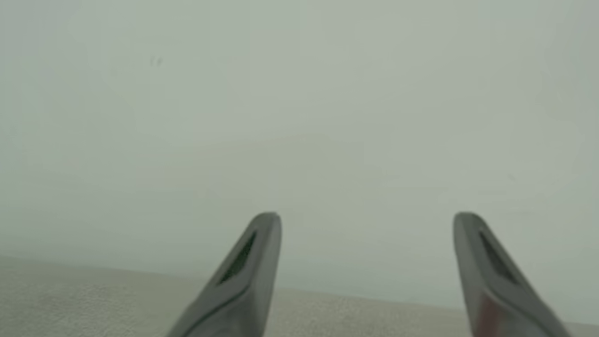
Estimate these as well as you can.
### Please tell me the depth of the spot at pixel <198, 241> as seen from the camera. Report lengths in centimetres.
71.5

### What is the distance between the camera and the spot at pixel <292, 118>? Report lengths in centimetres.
63.2

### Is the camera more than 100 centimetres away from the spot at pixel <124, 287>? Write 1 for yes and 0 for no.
0

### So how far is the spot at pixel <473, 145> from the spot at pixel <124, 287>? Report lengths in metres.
0.468

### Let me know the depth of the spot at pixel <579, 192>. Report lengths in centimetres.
54.2

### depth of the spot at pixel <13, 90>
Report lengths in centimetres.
74.8

